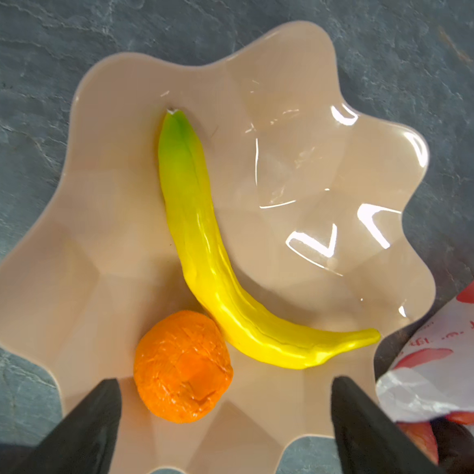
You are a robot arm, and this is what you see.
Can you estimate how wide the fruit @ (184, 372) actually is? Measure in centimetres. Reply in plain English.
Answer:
From the image, the width of the fruit @ (184, 372) is estimated at 5.5 cm.
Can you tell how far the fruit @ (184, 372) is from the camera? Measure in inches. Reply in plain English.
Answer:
From the lens, the fruit @ (184, 372) is about 6.0 in away.
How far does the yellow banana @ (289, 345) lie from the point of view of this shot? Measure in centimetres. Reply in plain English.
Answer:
In this image, the depth of the yellow banana @ (289, 345) is roughly 18.0 cm.
